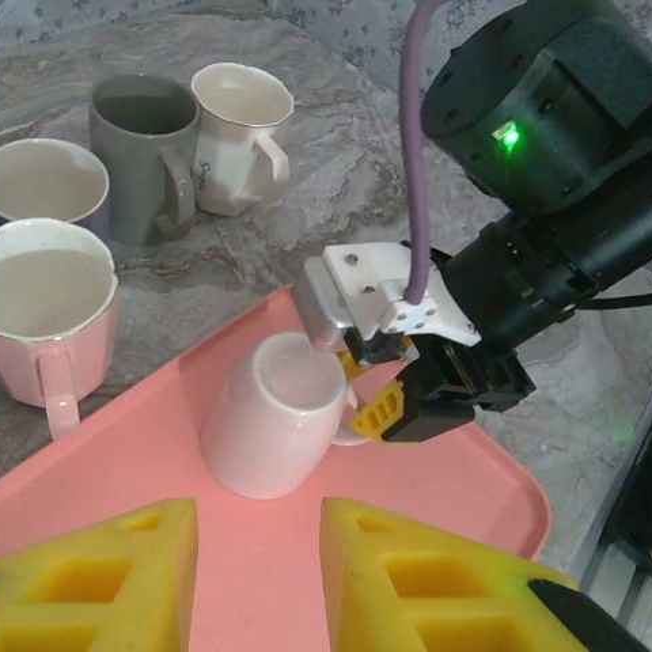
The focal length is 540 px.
### If the robot pushed the pink mug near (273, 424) sideways toward the pink handle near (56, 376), would it push to the right or left, as seen by the camera?
left

### If the pink mug and the pink handle swapped places, on which side of the pink mug would the pink handle then be in the image, right or left?
right

### To push the tray near (133, 455) off the nearer of the photo's left and right edges, which side of it do I poke, right or left?
right

### If this photo were rotated 180 degrees, would the tray near (133, 455) end up left of centre?
no

